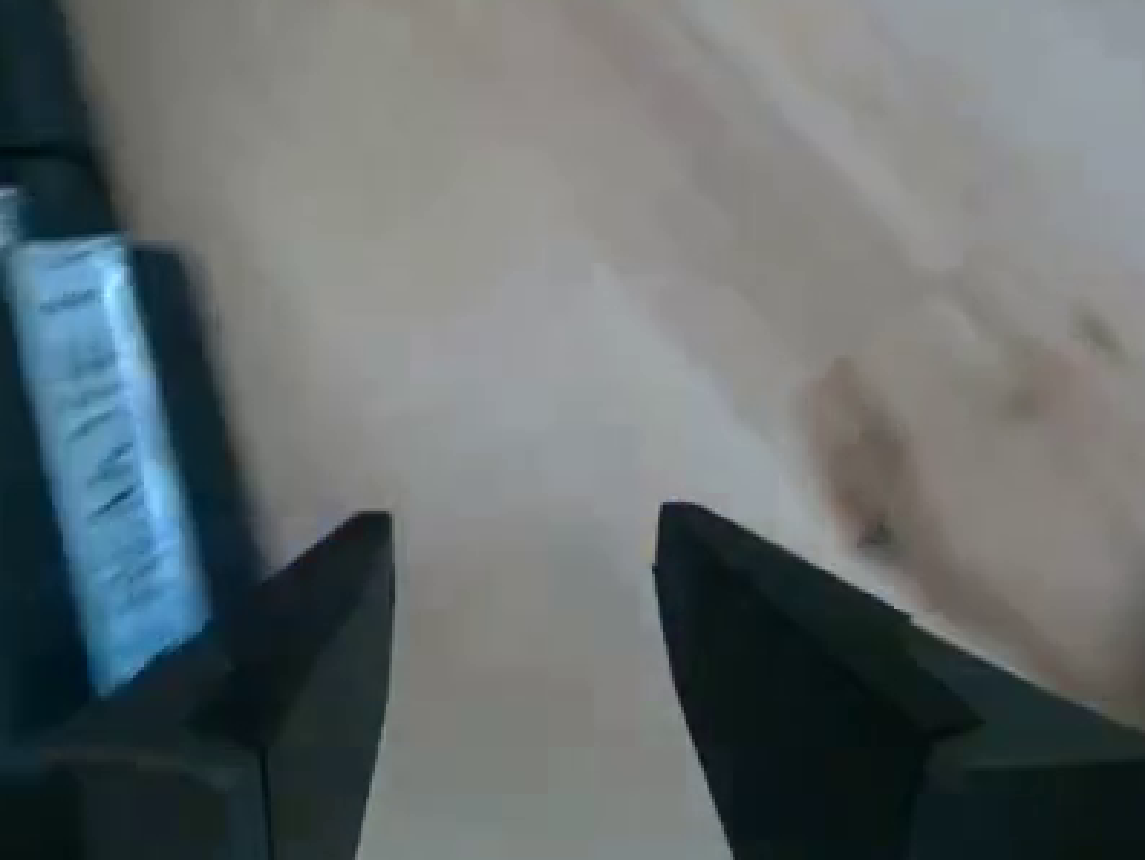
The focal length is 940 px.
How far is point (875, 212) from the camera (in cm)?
14.3
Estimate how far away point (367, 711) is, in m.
0.08
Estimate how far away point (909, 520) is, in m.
0.14
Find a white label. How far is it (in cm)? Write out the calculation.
Location: (119, 500)
Opposite edges: (47, 472), (168, 445)
Size in the image = √((168 - 47)² + (472 - 445)²) = 124 px
Real size ≈ 1.5 cm
Depth = focal length · real size / size in the image = 940 · 1.5 / 124 = 11.4 cm
